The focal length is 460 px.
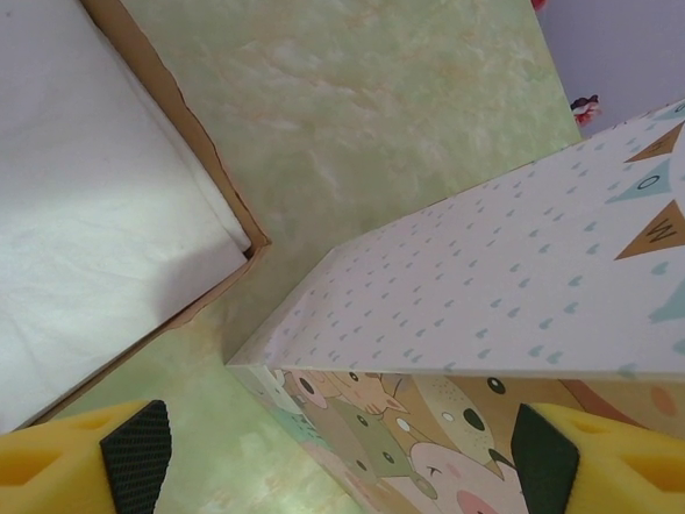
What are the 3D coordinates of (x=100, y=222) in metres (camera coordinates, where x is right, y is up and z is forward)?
(-0.117, 0.016, 0.217)

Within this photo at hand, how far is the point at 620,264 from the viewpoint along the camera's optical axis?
0.337ft

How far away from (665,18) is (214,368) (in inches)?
24.71

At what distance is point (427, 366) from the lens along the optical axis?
127mm

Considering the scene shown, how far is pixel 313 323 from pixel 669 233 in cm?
14.9

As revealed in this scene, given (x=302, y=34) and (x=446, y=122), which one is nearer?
(x=302, y=34)

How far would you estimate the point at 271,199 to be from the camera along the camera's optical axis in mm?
304

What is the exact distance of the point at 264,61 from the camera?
32.4 centimetres

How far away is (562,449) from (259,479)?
22.8cm

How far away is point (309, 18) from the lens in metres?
0.357

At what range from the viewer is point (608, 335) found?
9.1 centimetres

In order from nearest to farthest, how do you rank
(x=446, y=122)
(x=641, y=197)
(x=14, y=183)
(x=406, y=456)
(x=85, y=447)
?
(x=85, y=447) → (x=641, y=197) → (x=406, y=456) → (x=14, y=183) → (x=446, y=122)

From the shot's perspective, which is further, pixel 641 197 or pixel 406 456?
pixel 406 456

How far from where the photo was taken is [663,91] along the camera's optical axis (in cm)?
55.3

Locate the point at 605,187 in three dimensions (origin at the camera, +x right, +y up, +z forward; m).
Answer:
(0.074, 0.019, 0.128)

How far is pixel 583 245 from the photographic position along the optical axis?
0.382 feet

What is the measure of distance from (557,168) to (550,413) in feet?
0.335

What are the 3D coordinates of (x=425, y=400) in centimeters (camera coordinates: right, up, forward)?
(2.4, -4.3, 13.6)

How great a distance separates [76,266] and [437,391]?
0.173 meters

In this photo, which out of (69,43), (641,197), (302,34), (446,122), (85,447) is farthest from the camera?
(446,122)

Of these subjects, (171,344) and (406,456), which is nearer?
(406,456)

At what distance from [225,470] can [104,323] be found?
0.353 ft

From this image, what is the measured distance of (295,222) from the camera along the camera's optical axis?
1.021ft
